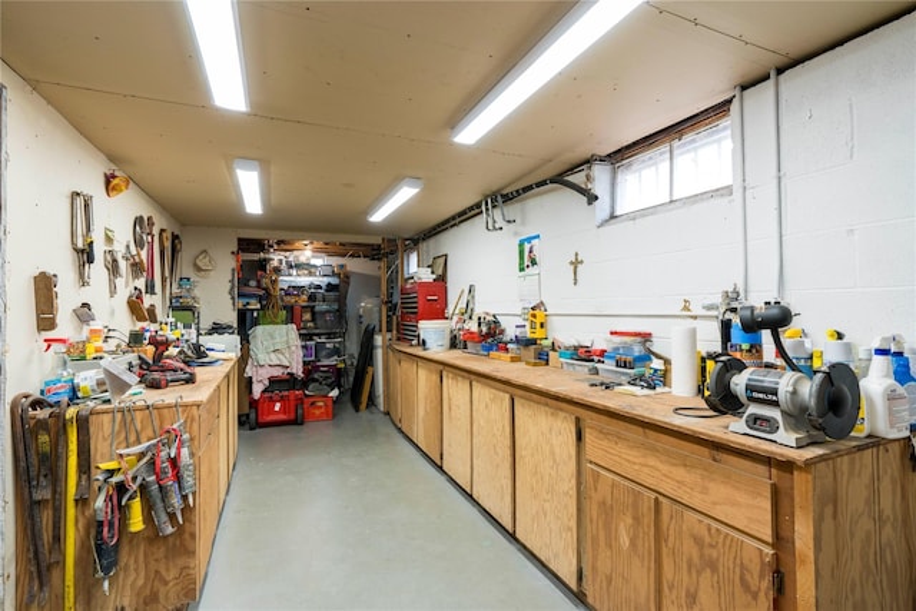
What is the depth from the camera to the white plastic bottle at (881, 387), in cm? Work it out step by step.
Edge pixels: (883, 336), (885, 439)
Actual span parallel to the image plane ≈ 31.4 cm
Span in the image = √((885 − 883)² + (439 − 336)²) = 103 px
Focal length ≈ 430 px
Distance = focal length × actual span / span in the image = 430 × 31.4 / 103 = 131.1 cm
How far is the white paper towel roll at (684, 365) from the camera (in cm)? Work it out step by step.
Edge pixels: (684, 325), (684, 396)
Actual span parallel to the image plane ≈ 32.1 cm
Span in the image = 396 − 325 = 71 px
Distance = focal length × actual span / span in the image = 430 × 32.1 / 71 = 194.4 cm
